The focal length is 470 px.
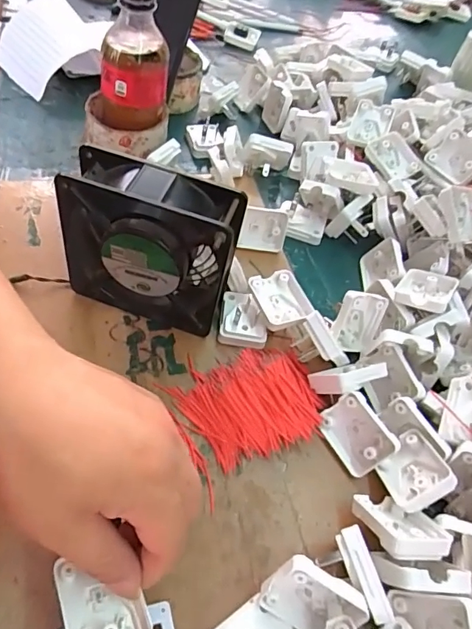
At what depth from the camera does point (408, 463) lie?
329 mm

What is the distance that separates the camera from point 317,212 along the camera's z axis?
0.489m

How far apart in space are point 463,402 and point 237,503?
16.5 centimetres

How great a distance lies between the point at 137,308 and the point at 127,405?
0.555 feet

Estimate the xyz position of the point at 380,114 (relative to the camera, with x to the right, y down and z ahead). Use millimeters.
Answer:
(147, -206, 503)

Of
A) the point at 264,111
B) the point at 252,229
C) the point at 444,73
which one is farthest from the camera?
the point at 444,73

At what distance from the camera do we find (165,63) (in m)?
0.423

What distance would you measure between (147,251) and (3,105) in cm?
34.0

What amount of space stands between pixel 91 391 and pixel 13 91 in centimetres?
47.0

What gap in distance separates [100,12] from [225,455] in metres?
0.672

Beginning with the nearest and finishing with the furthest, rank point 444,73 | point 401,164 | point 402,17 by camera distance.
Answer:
point 401,164, point 444,73, point 402,17

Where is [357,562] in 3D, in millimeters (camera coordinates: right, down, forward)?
(66, 137, 268)

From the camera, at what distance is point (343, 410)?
0.342 meters

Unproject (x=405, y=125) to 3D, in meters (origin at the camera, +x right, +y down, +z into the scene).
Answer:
(0.169, -0.191, 0.494)

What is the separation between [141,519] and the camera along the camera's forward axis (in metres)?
0.207

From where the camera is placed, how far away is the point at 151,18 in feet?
1.299

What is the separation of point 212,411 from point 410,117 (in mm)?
366

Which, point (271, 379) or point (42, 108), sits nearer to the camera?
point (271, 379)

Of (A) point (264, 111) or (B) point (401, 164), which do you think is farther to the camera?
(A) point (264, 111)

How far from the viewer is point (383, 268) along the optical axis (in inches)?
17.29

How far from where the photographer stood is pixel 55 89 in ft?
1.782

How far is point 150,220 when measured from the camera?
315 millimetres

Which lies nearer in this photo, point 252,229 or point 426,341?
point 426,341
